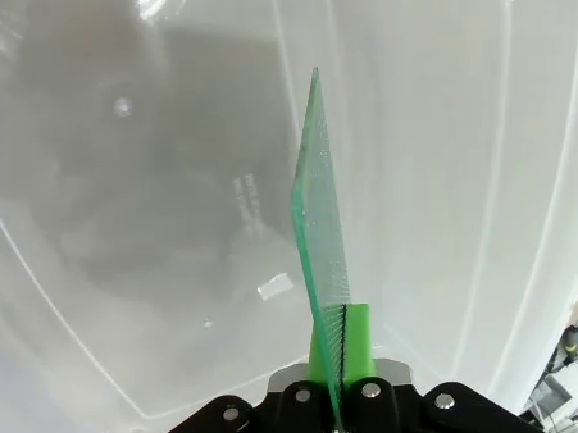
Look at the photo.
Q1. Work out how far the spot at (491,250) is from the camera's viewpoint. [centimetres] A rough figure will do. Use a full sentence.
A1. Along the camera's viewing axis, the spot at (491,250) is 15 centimeters out.

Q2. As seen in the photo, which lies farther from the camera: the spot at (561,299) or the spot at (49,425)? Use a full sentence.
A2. Of the spot at (561,299) and the spot at (49,425), the one sitting further away is the spot at (49,425).

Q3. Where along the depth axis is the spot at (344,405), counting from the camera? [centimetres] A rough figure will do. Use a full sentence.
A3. The camera is separated from the spot at (344,405) by 11 centimeters.

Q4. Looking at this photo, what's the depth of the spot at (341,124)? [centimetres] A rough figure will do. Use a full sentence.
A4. The spot at (341,124) lies at roughly 18 centimeters from the camera.

